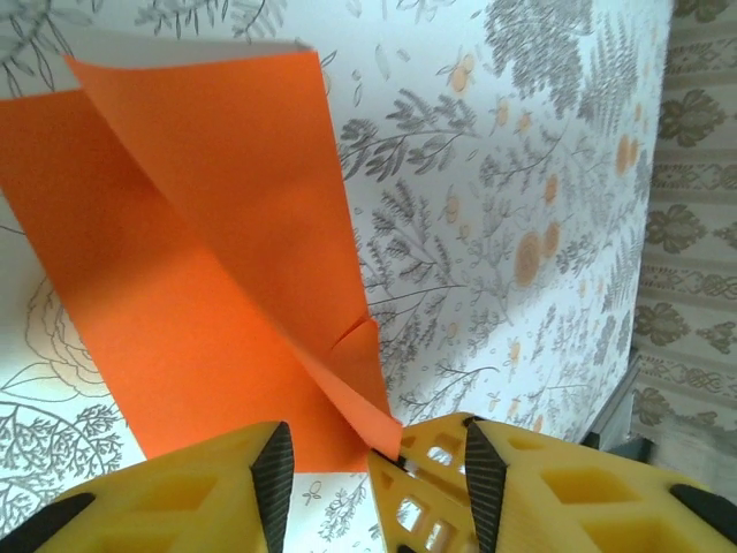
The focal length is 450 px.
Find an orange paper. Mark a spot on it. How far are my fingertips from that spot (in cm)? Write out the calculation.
Where the fingertips would meet: at (381, 441), depth ≈ 9.4 cm
Orange paper: at (175, 195), depth ≈ 12.3 cm
Ahead = object depth - fingertip depth = 12.3 - 9.4 = 2.9 cm
Right of the fingertips ≈ -5.6 cm
Down from the fingertips ≈ -5.7 cm
Total distance = sqrt(ahead^2 + right^2 + down^2) = sqrt(2.9^2 + (-5.6)^2 + (-5.7)^2) = 8.5 cm
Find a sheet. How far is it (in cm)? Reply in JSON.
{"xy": [495, 123], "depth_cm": 24.8}
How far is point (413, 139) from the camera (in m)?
0.198
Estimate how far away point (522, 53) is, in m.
0.257
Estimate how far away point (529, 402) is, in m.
0.360
